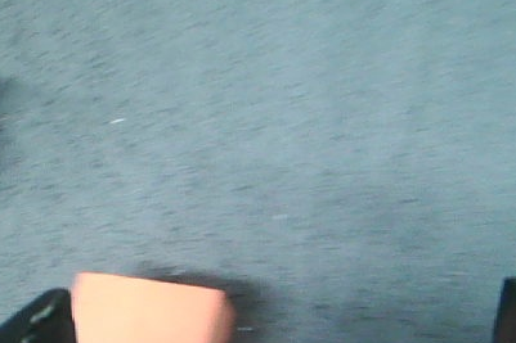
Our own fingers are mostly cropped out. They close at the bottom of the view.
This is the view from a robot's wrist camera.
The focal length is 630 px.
How far forward is the orange cube seen at (152,337), measured from the fingertips along where the gripper points? Report lengths in millimetres. Just the number.
Answer: 111
How far must I translate sideways so my jaws align with the orange cube seen at (152,337)? Report lengths in millimetres. Just the number. Positive means right.
Answer: -55
